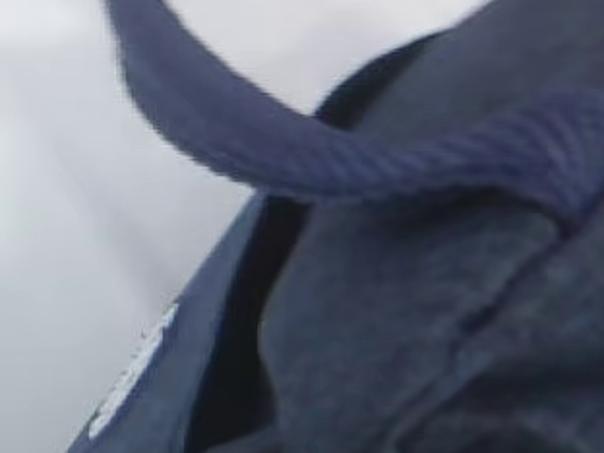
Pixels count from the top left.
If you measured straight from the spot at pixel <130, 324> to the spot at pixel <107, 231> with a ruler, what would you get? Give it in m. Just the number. 0.038
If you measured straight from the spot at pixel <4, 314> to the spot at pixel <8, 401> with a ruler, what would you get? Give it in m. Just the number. 0.030
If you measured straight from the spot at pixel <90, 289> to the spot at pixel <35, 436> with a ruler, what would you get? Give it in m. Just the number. 0.055
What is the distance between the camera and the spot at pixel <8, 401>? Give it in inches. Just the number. 10.8
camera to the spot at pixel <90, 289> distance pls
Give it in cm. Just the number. 30.7
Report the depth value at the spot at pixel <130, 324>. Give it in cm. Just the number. 30.4
